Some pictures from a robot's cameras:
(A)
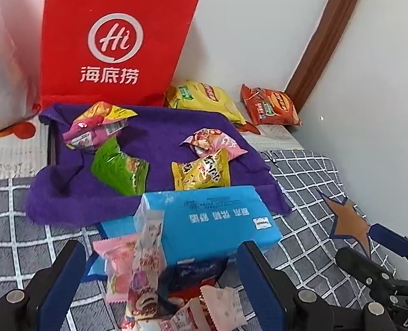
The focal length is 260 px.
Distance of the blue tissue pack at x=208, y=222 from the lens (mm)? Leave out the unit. 269
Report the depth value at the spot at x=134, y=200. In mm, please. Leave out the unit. 284
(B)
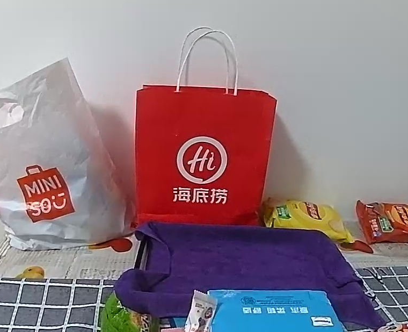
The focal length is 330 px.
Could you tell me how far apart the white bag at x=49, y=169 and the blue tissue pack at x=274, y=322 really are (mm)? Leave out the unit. 410
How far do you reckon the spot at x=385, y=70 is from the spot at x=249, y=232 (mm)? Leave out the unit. 467
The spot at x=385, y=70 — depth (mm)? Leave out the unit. 634
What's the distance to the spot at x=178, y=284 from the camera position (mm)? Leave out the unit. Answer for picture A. 233
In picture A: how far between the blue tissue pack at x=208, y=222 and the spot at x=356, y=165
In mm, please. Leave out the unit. 570
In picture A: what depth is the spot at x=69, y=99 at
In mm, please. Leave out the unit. 374
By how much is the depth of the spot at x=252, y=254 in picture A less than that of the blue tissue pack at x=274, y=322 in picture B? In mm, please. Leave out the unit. 225
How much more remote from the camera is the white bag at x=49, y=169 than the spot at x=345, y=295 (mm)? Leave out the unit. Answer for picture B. 92
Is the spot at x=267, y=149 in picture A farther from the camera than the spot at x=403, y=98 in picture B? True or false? False
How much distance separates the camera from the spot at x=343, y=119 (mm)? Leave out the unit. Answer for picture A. 663
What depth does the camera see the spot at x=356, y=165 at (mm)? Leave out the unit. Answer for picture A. 640
